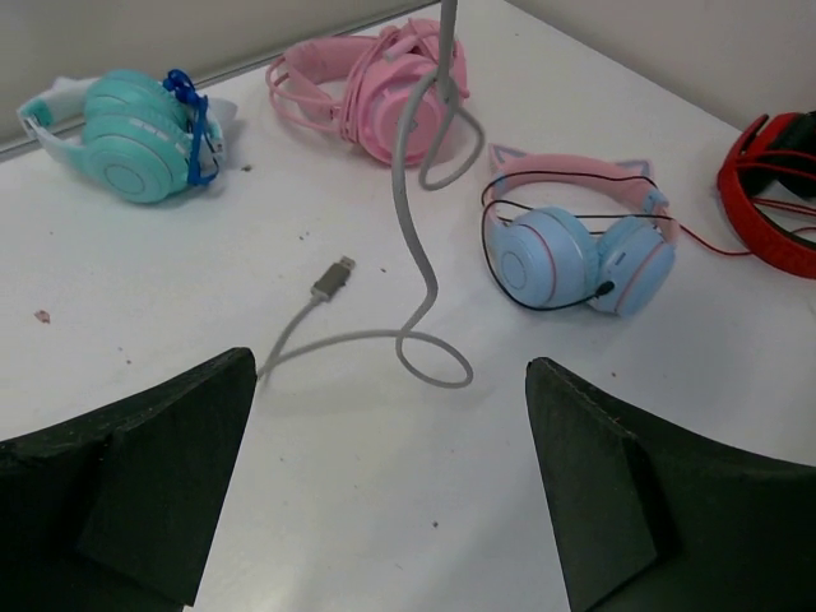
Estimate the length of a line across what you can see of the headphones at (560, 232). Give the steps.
Actual size ≈ 15.7 cm
Edges: (481, 224), (674, 244)
Size in the image = sqrt((674 - 481)^2 + (244 - 224)^2) = 194 px
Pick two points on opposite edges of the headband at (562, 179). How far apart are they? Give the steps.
Actual size ≈ 17.5 cm
Edges: (491, 163), (669, 204)
Size in the image = sqrt((669 - 491)^2 + (204 - 163)^2) = 183 px
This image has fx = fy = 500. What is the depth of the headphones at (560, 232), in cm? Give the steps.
Depth = focal length * actual size / size in the image = 500 * 15.7 / 194 = 40.5 cm
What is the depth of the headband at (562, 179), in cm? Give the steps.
Depth = focal length * actual size / size in the image = 500 * 17.5 / 183 = 47.8 cm
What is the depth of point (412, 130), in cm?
47.9
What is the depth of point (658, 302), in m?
0.456
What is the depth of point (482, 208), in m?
0.502
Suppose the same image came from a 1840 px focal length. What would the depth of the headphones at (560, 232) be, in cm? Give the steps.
Depth = focal length * actual size / size in the image = 1840 * 15.7 / 194 = 148.9 cm
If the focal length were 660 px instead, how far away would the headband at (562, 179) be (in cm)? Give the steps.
Depth = focal length * actual size / size in the image = 660 * 17.5 / 183 = 63.1 cm
